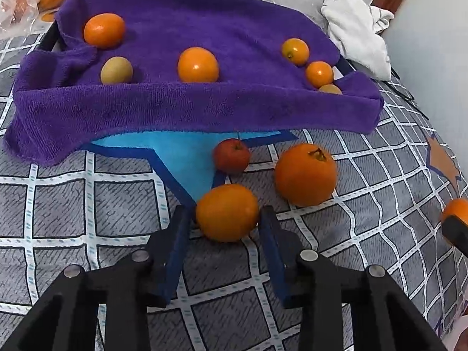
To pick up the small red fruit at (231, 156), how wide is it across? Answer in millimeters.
Approx. 24 millimeters

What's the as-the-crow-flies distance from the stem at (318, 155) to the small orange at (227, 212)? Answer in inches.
Approx. 2.7 inches

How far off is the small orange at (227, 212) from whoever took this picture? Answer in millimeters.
Approx. 109 millimeters

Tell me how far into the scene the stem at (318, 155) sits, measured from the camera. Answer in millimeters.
Approx. 136 millimeters

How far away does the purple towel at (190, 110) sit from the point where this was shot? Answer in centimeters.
Approx. 14.4 centimeters

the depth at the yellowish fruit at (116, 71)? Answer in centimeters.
Approx. 14.6 centimeters

